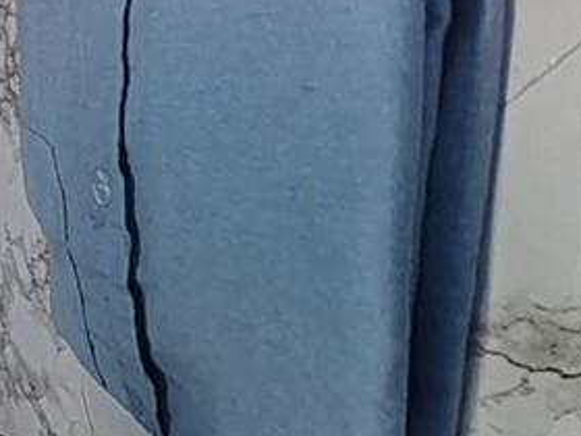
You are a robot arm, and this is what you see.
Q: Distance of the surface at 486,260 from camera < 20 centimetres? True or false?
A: true
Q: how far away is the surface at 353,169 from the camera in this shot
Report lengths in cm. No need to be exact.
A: It's 14 centimetres away.
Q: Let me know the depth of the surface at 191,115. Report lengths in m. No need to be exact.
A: 0.19 metres from the camera.
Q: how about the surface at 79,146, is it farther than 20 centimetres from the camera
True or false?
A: true
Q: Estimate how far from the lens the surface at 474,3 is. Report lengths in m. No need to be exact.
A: It's roughly 0.14 metres from the lens.
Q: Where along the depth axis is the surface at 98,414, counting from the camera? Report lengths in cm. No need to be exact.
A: 37 centimetres, roughly.
